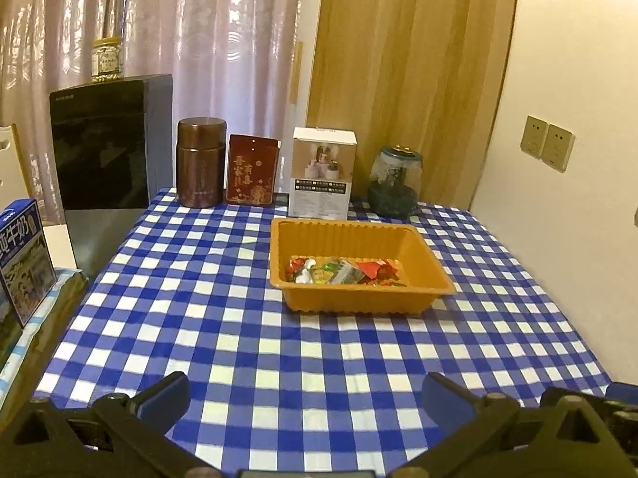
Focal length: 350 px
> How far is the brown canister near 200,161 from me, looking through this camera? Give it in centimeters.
71.8
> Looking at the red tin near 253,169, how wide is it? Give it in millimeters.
109
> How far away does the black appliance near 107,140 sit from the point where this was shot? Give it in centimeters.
82.0
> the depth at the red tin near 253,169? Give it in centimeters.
75.6
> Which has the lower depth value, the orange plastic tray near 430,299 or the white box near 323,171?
orange plastic tray
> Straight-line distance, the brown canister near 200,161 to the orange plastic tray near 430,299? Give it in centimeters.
55.2
